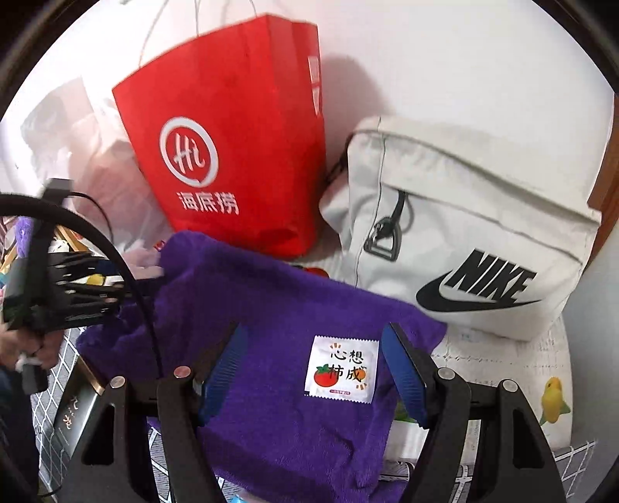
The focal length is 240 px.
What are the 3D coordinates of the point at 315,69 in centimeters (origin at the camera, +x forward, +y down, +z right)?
(18.8, -20.2, 0.2)

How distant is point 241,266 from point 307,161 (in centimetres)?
14.1

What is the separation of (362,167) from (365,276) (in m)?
0.104

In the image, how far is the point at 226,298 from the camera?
0.266 metres

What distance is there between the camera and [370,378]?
0.196m

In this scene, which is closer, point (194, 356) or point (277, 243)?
point (194, 356)

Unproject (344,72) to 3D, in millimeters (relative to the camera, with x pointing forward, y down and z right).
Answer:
(213, -226, 36)

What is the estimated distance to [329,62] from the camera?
0.681 ft

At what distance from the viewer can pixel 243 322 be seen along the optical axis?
246 mm

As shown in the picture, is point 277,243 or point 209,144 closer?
point 209,144

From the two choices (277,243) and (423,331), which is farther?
(277,243)

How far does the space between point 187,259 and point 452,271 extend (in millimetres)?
317

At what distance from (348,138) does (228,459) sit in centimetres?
33.2

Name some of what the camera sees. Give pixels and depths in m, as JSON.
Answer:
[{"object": "white logo", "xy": [214, 156], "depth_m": 0.200}, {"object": "spread purple terry towel", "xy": [271, 317], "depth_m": 0.248}, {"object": "black logo", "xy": [454, 302], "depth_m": 0.194}]

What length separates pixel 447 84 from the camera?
0.613 ft

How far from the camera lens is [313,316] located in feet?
0.804

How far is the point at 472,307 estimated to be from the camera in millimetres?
189

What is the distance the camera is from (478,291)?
0.179 m
